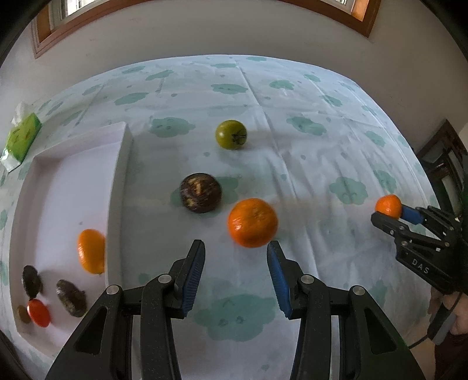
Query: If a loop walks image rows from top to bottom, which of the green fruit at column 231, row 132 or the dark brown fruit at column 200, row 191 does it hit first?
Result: The green fruit
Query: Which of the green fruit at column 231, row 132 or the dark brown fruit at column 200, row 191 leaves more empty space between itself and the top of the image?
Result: The dark brown fruit
